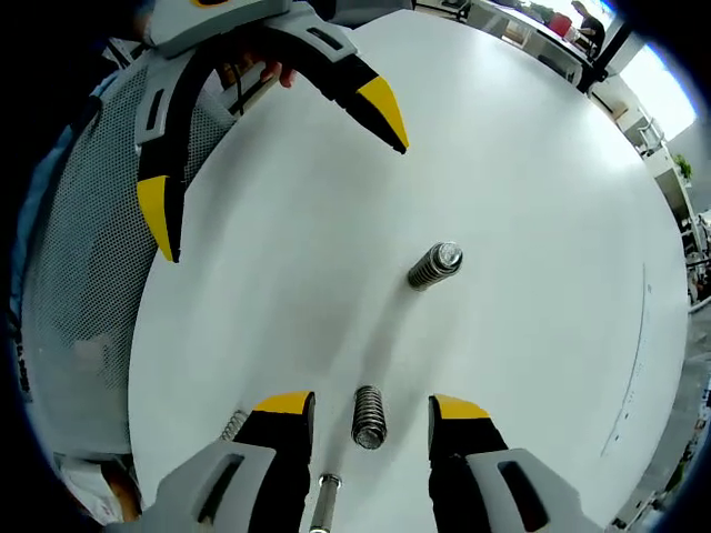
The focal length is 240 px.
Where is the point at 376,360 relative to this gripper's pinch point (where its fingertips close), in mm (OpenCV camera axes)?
(3, -10, 22)

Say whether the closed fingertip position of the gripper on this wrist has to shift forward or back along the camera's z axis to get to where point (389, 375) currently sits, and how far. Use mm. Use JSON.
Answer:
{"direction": "forward", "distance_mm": 20}

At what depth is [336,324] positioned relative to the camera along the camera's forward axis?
0.493 feet

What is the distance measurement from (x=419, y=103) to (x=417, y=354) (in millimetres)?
232

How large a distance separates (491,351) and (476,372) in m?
0.02

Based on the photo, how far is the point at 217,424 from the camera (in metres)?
0.14

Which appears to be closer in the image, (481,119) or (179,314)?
(179,314)

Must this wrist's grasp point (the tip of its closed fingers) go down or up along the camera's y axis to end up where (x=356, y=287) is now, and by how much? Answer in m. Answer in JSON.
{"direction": "up", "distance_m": 0.058}

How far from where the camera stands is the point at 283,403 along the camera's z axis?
8.7 centimetres

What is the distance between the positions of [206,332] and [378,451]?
15.4 cm

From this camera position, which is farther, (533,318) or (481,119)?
(481,119)

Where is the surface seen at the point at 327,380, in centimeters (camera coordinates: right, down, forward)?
(-2.5, 6.5, 14.4)

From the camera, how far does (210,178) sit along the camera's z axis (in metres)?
0.17

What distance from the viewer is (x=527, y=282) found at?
0.16 meters

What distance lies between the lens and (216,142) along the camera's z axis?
0.19 meters

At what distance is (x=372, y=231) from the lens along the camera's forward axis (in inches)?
6.33

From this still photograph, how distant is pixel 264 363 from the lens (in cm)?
14.5

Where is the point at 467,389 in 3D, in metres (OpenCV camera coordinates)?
(0.073, 0.077, 0.145)

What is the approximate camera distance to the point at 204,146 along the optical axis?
179 millimetres

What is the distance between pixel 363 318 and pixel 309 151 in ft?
0.46

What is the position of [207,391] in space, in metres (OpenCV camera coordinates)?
(-0.123, 0.086, 0.139)

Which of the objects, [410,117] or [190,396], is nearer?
[190,396]

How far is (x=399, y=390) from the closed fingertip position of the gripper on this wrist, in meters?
0.03

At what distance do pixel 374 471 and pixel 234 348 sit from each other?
0.452 feet
